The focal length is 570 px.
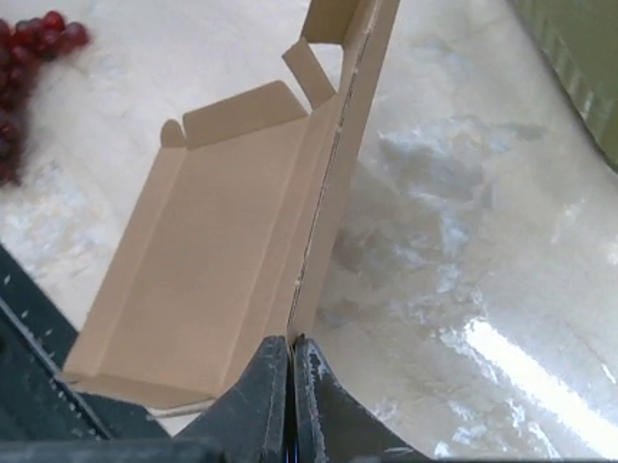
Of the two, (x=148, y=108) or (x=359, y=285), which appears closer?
(x=359, y=285)

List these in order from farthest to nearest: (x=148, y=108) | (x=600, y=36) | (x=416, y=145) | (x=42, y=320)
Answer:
(x=148, y=108)
(x=42, y=320)
(x=416, y=145)
(x=600, y=36)

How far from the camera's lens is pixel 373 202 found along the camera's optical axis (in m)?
0.413

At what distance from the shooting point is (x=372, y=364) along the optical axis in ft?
1.233

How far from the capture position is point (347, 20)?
0.317 meters

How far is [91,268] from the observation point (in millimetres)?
454

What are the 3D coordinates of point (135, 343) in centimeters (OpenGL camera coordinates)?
(-10.6, -6.8, -33.7)

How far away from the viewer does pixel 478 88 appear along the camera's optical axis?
1.383 feet

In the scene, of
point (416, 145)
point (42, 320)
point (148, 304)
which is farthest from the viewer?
point (42, 320)

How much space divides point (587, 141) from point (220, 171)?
25.0 centimetres

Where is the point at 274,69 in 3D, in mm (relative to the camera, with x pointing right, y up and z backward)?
(-28, 131, -471)

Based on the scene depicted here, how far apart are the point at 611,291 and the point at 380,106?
0.206 metres

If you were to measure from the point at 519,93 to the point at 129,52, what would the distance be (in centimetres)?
33.4

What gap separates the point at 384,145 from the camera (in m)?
0.425

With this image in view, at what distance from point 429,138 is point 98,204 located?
27.3cm

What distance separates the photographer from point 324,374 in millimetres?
109

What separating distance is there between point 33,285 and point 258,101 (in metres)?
0.252

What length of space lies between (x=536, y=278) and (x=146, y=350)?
0.251 meters

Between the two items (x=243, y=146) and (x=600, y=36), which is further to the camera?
(x=243, y=146)

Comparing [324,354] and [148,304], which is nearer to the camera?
[148,304]

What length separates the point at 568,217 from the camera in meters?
0.377

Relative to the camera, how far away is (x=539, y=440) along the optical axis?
0.337 m

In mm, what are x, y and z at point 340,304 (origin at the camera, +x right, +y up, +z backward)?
(22, -52, -395)
